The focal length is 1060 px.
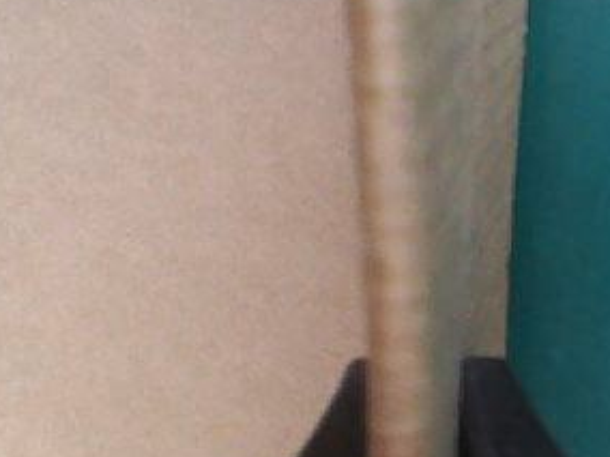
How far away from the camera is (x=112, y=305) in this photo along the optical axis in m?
0.206

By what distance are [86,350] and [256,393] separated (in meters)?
0.035

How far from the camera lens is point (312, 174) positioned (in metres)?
0.183

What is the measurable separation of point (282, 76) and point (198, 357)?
0.057 metres

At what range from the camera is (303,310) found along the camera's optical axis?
7.53 inches

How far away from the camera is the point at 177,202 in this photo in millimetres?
194

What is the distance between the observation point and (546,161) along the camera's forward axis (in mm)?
171

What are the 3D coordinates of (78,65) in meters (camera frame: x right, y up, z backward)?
(-0.039, 0.029, -0.190)

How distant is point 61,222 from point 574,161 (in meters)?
0.095

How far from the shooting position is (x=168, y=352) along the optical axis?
205mm

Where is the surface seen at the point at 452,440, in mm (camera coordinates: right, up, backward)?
(14, -20, -102)

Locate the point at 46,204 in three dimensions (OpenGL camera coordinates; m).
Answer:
(-0.047, 0.005, -0.203)

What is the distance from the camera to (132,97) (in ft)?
0.622

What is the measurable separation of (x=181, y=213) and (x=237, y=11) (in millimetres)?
39

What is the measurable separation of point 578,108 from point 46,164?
0.097 meters

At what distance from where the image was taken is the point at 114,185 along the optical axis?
19.7 cm

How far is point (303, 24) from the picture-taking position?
0.174m

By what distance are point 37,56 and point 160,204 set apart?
0.110ft
